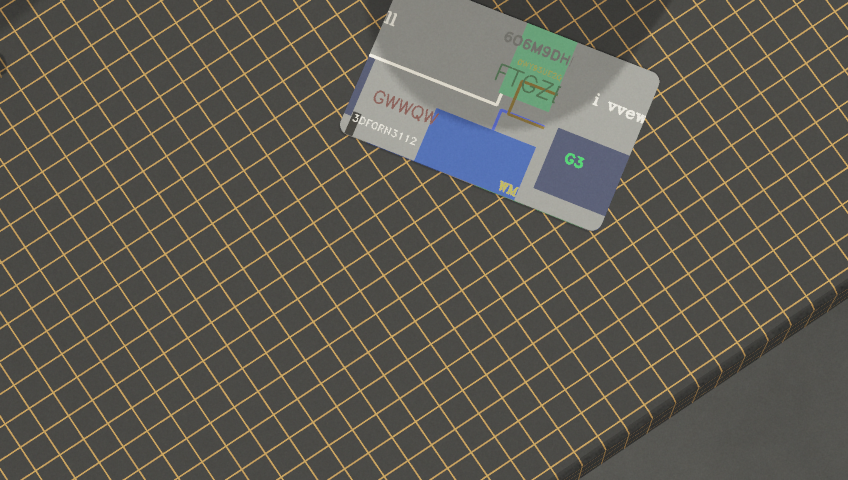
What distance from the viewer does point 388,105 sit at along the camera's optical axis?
100.2 cm

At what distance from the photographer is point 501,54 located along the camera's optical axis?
3.299ft

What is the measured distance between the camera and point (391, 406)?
981mm

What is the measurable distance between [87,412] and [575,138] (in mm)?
170

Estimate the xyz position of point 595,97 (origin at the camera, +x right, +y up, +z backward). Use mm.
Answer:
(53, 44, -1002)

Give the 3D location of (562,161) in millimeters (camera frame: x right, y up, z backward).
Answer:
(42, 24, -997)

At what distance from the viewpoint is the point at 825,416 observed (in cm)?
161.7

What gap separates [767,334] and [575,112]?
0.295 feet

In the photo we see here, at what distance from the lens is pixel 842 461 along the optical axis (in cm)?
161.2

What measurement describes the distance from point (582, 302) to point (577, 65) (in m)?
0.074

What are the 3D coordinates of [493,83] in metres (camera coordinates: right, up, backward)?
(0.021, 0.048, -1.003)

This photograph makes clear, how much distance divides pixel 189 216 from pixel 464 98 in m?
0.092

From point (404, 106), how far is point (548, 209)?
0.055 meters

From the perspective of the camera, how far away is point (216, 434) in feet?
3.211

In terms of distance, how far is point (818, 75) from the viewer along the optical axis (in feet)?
3.296

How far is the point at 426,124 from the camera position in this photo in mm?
1000

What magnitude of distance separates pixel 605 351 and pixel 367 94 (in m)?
0.108

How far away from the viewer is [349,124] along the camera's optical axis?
1.000m
